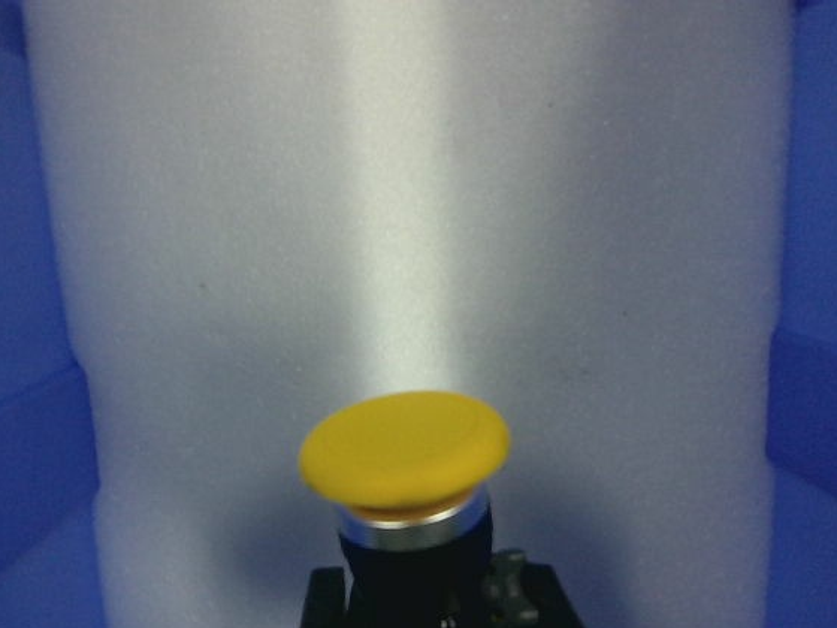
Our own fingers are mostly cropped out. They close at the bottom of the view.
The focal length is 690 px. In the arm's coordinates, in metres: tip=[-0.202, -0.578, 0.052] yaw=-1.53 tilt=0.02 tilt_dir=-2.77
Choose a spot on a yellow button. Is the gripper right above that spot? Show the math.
Yellow button: at (411, 449)
Going straight down, the gripper lands at: (431, 611)
Gap right in the picture ≈ -0.004 m
Gap up in the picture ≈ 0.044 m
Picture right, in the arm's axes = (cos(yaw), sin(yaw)) = (cos(-1.53), sin(-1.53)) = (0.041, -0.999)
Picture up, in the arm's axes = (-sin(yaw), cos(yaw)) = (0.999, 0.041)
Move = gap right * picture right + gap up * picture up = -0.004 * (0.041, -0.999) + 0.044 * (0.999, 0.041) = (0.044, 0.006) m
Goal = tip + move = (-0.202, -0.578) + (0.044, 0.006) = (-0.158, -0.572) m
Distance to move = sqrt(0.044^2 + 0.006^2) = 0.044 m
Lined up (within 0.02 m)? 0.044 >= 0.02, so no
